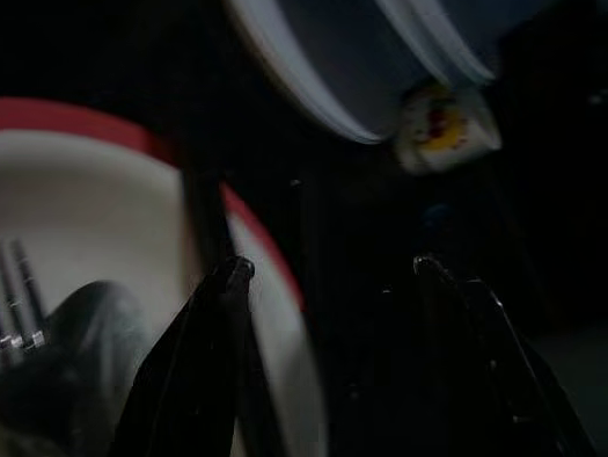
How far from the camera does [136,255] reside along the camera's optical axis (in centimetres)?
14.7

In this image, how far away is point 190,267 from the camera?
0.157 metres

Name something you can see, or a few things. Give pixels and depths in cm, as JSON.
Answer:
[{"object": "fork", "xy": [0, 312], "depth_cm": 11.6}, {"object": "spoon", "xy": [92, 336], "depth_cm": 13.0}]

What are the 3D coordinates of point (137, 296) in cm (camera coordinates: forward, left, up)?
(14.6, 5.2, -2.1)

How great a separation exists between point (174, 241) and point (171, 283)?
0.014m

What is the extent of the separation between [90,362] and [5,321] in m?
0.024

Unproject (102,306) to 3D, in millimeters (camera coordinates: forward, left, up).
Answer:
(136, 58, -22)

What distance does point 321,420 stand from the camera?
16.2cm

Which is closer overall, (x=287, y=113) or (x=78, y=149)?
(x=78, y=149)

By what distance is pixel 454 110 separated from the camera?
1.208ft

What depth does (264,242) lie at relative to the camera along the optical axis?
0.176 m

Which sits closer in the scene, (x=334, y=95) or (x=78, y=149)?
(x=78, y=149)

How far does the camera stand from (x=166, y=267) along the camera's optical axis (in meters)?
0.153

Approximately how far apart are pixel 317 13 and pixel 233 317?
29.4cm

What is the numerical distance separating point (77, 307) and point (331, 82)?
25.4cm

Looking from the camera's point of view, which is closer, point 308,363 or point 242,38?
point 308,363

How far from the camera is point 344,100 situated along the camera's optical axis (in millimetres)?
338

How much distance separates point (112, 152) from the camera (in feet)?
0.444
